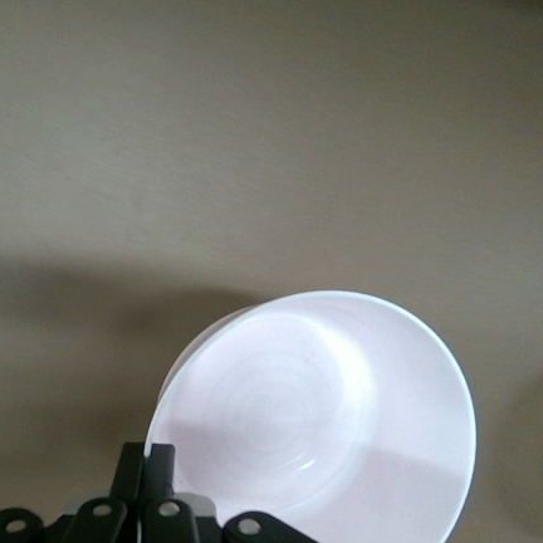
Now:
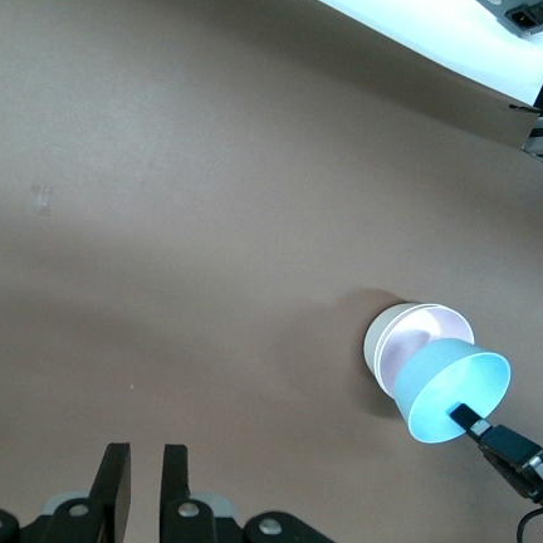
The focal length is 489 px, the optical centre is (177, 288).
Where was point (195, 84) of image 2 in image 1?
[201, 44]
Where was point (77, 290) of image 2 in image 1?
[41, 460]
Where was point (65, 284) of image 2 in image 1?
[17, 452]
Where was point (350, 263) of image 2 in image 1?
[531, 321]
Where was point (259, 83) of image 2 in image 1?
[319, 23]
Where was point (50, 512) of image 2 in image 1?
on the gripper
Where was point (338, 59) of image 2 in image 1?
out of view
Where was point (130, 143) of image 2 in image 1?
[96, 173]
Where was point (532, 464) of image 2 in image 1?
out of view
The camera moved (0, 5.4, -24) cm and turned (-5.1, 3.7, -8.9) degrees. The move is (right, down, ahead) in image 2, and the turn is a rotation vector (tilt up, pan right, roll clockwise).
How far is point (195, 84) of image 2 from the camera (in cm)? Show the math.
Same point in image 1: (201, 44)
Lens distortion: small
Without the rotation = (201, 44) rotated by (5.1, -3.7, 8.9) degrees = (213, -7)
Disparity in y = -7 − 84 = -91 px
Pixels from centre = -7 − 288 = -295 px
Depth = (focal length × move down − pixels from centre × move ahead) / disparity = (489 × 5.4 − (-295) × (-24)) / (-91) = (2640.6 − 7080) / (-91) = -4439.4 / (-91) = 48.8 cm
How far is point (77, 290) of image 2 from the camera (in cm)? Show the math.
Same point in image 1: (41, 460)
Lens distortion: small
Without the rotation = (41, 460) rotated by (5.1, -3.7, 8.9) degrees = (-11, 391)
Disparity in y = 391 − 290 = 101 px
Pixels from centre = 391 − 288 = 103 px
Depth = (focal length × move down − pixels from centre × move ahead) / disparity = (489 × 5.4 − 103 × (-24)) / 101 = (2640.6 − (-2472)) / 101 = 5112.6 / 101 = 50.6 cm
